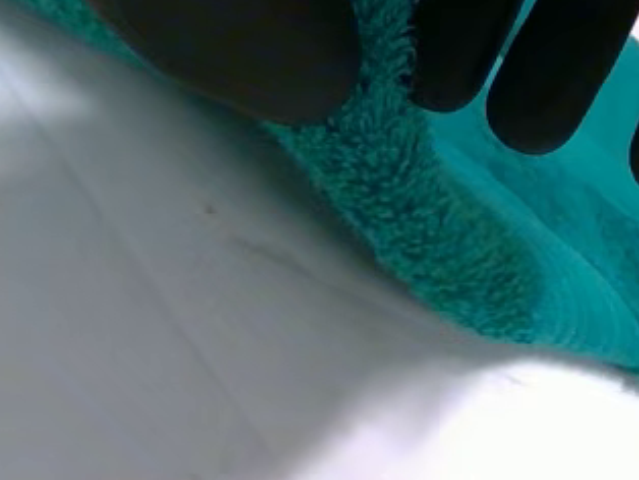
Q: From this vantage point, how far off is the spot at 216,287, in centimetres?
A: 15.6 cm
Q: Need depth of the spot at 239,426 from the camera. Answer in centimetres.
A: 14.1 cm
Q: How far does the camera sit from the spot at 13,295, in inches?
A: 5.2 in
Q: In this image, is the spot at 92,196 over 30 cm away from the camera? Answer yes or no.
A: no
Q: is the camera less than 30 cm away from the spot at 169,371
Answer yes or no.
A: yes
